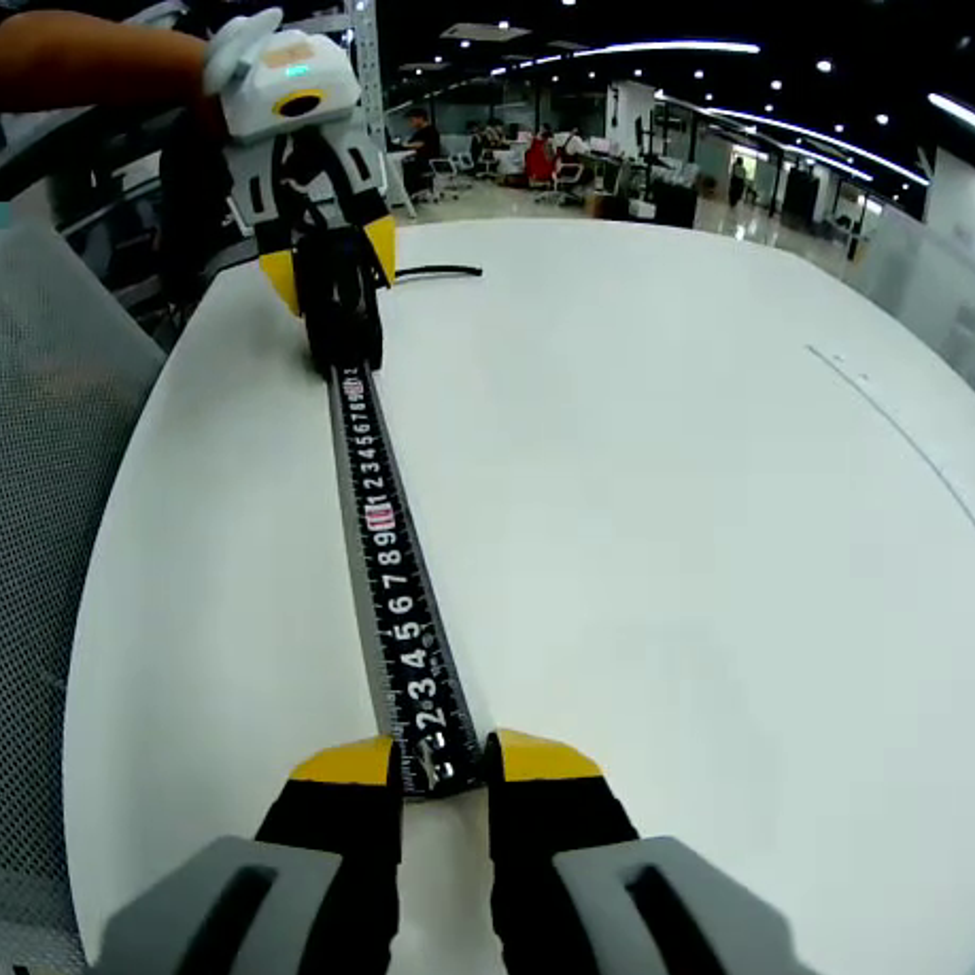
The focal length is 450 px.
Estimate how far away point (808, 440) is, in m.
0.222
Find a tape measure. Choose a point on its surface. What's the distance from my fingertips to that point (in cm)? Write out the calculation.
Where the fingertips would meet: pixel (461, 730), depth ≈ 12.5 cm
Tape measure: pixel (415, 685), depth ≈ 12.6 cm
Forward = object depth − fingertip depth = 12.6 − 12.5 = 0.1 cm
Right of the fingertips ≈ -1.4 cm
Down from the fingertips ≈ -1.5 cm
Straight-line distance = √(forward² + right² + down²) = √(0.1² + (-1.4)² + (-1.5)²) = 2.1 cm
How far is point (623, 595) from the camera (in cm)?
16.1
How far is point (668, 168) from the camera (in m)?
3.057
